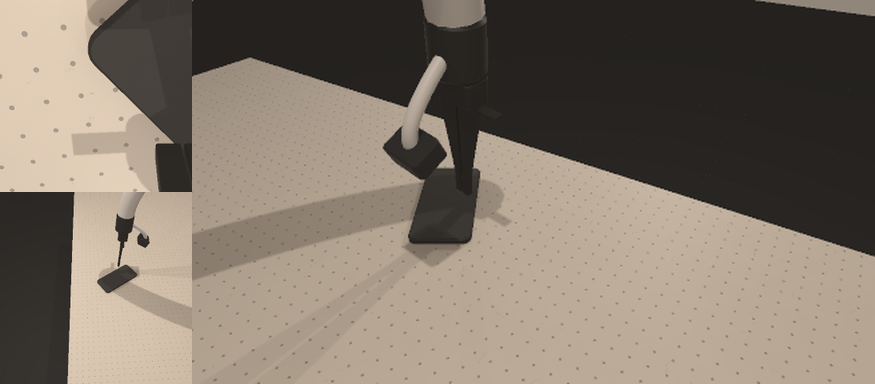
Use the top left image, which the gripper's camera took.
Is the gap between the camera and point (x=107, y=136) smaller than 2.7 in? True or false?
false
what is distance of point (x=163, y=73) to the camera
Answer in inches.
4.9 in
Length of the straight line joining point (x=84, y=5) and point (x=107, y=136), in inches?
2.6 in
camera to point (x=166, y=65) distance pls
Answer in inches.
4.9 in
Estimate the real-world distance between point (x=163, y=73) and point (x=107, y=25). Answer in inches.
1.3 in
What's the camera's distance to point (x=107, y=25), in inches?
4.6 in
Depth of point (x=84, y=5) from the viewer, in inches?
4.8 in
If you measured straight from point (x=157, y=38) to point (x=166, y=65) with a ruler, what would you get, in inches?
0.5 in
